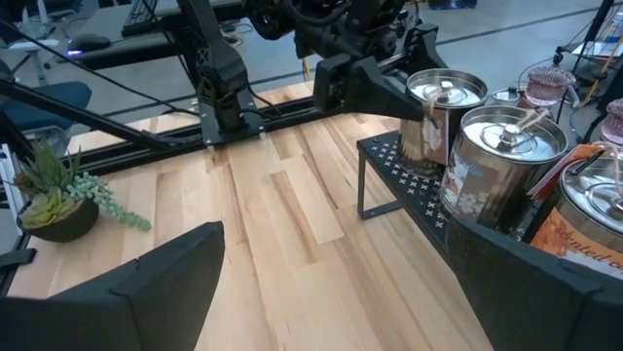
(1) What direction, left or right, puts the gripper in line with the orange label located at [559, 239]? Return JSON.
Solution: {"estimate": "right"}
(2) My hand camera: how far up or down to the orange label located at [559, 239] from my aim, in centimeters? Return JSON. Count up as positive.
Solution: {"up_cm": -5.3}
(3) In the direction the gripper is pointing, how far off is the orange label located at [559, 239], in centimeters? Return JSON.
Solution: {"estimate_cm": 8.0}
